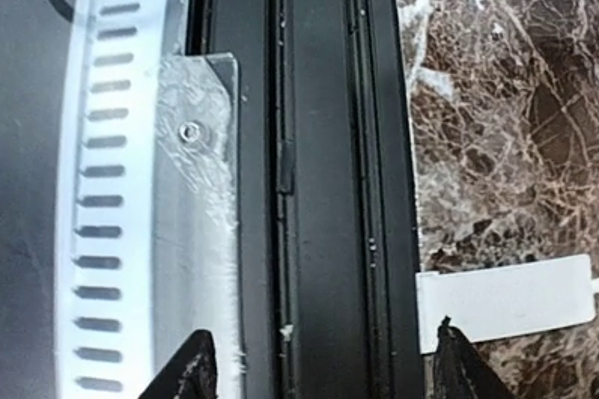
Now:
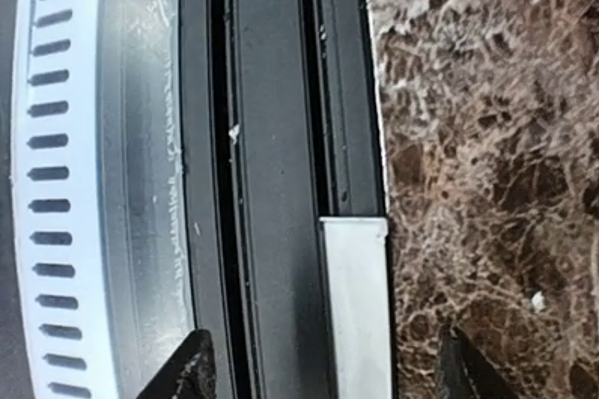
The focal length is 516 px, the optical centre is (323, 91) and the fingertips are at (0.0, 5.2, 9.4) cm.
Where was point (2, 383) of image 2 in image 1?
out of view
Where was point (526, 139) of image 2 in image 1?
[547, 343]
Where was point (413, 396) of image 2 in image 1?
out of view
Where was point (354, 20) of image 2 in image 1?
[406, 242]
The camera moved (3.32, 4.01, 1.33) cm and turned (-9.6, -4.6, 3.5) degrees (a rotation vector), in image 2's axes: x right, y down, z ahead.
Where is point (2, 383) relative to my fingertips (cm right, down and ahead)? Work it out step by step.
Same point in image 1: out of view, so can't triangulate
Depth by eye ≈ 14.5 cm
Right of the camera ≈ -11.9 cm
Down from the camera ≈ 10.8 cm
Offset = (right, down, depth) − fingertips = (-11.9, 10.8, 14.5) − (0.0, 5.2, 9.4) = (-11.9, 5.6, 5.1) cm
Is that point where the fingertips would close? no
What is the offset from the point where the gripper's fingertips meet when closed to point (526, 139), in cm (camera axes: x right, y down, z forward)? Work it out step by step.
Same point in image 1: (547, 343)
Lens distortion: too large to triangulate
Depth by eye ≈ 13.9 cm
Right of the camera ≈ 5.8 cm
Down from the camera ≈ 1.3 cm
Offset = (right, down, depth) − fingertips = (5.8, 1.3, 13.9) − (0.0, 5.2, 9.4) = (5.8, -3.9, 4.5) cm
Is that point where the fingertips would close? no
